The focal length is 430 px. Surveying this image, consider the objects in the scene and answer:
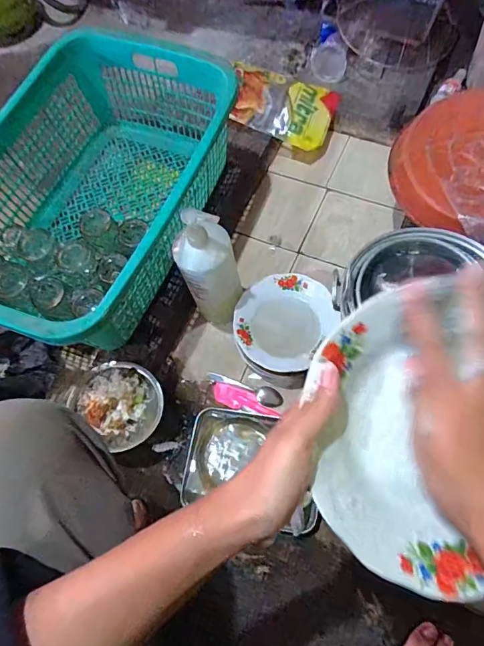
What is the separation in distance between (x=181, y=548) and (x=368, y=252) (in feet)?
1.946

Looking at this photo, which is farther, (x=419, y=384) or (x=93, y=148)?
(x=93, y=148)

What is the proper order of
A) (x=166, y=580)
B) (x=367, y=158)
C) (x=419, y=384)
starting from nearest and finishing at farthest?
(x=166, y=580), (x=419, y=384), (x=367, y=158)

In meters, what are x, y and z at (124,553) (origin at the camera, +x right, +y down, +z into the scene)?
(-0.078, 0.153, 0.282)

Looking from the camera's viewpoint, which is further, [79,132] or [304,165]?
[304,165]

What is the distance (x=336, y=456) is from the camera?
30.5 centimetres

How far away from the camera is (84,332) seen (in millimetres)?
633

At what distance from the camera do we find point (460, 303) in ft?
0.981

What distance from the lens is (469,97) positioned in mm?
833

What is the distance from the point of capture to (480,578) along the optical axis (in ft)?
0.935

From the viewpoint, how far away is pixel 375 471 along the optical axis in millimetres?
316

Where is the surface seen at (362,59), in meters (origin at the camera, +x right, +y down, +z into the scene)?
(0.315, -0.688, 1.110)

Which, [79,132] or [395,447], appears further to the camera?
[79,132]

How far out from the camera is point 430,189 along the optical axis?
0.782m

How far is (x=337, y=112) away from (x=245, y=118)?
0.815 feet

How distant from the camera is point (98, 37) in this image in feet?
2.747

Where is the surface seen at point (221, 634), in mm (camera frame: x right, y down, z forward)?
(-31, 469, 640)

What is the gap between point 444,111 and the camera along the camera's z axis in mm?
827

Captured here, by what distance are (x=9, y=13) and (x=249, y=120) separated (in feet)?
2.733

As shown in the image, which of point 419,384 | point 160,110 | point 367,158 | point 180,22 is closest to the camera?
point 419,384

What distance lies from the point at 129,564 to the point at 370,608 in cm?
54.7

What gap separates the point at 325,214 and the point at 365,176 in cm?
15.5

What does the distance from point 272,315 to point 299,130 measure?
1.606ft
